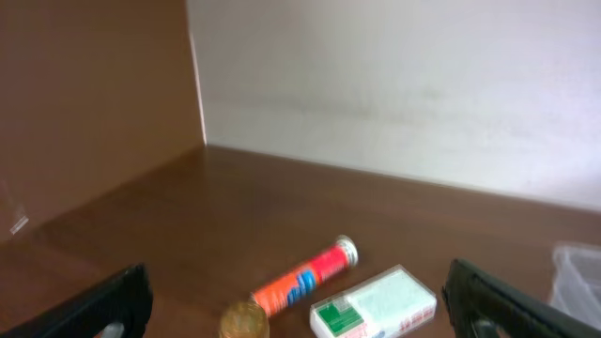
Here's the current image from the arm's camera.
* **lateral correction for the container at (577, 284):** Right
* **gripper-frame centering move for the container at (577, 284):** 21.1 cm right, then 10.8 cm down
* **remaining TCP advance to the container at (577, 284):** 9.8 cm
